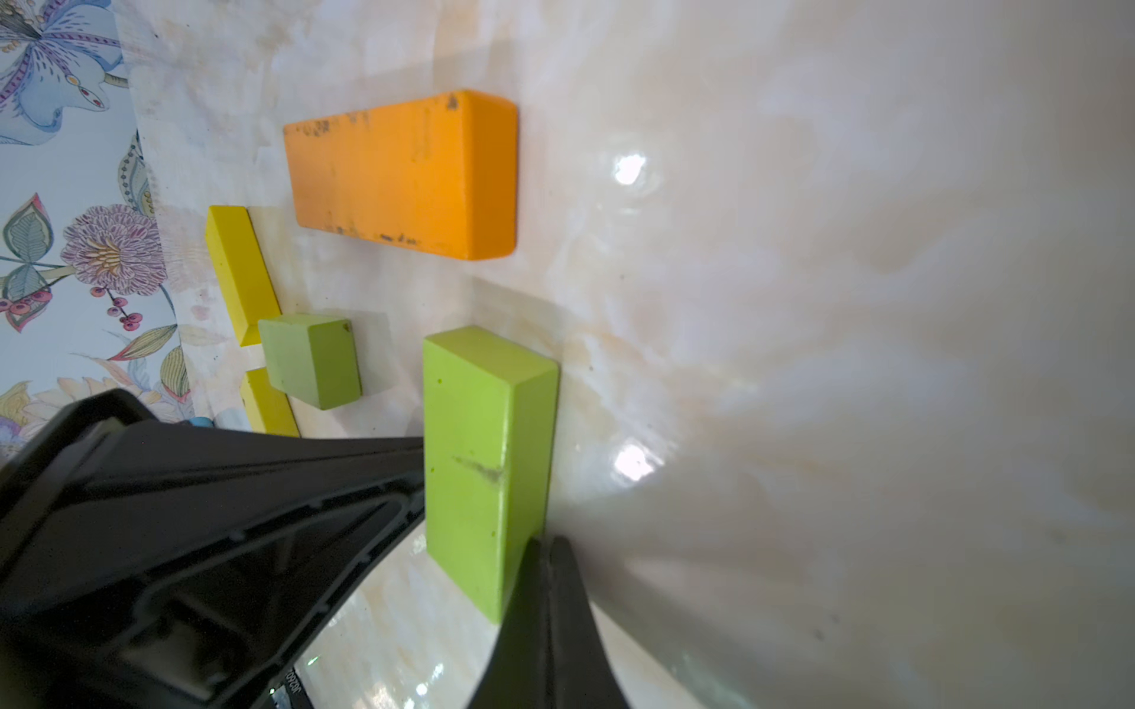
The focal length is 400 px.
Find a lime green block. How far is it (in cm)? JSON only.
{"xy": [490, 382], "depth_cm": 7.3}
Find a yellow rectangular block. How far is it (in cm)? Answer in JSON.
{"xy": [266, 402], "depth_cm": 21.3}
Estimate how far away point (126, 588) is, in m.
0.071
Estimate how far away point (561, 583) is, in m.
0.077
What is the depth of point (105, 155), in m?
0.388
